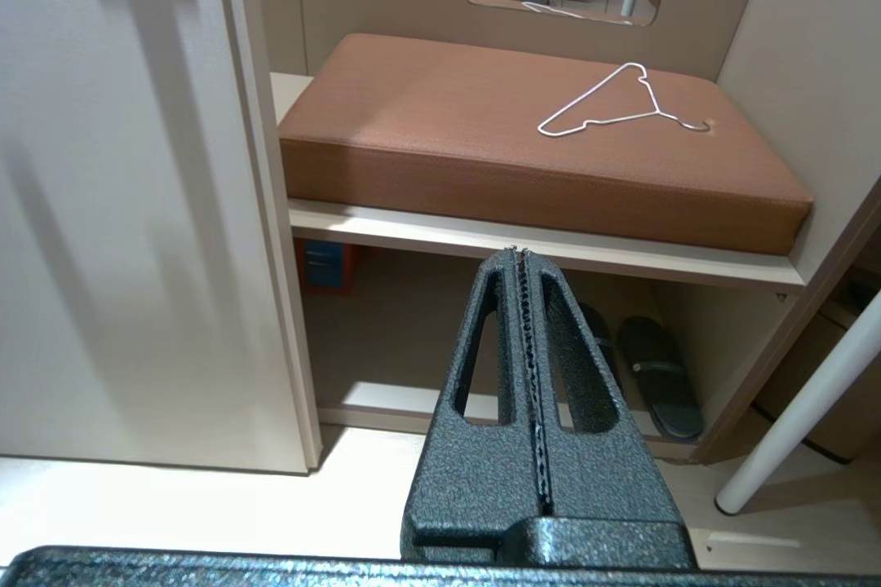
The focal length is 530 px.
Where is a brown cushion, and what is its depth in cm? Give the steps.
Position in the image: (411, 137)
Edges: (290, 111), (789, 169)
Apparent size = sqrt((789 - 290)**2 + (169 - 111)**2) = 502 px
True size ~ 65.7 cm
Depth = focal length * true size / apparent size = 530 * 65.7 / 502 = 69.4 cm
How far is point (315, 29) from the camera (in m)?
0.956
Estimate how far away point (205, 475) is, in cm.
82.5
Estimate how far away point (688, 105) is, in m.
0.823
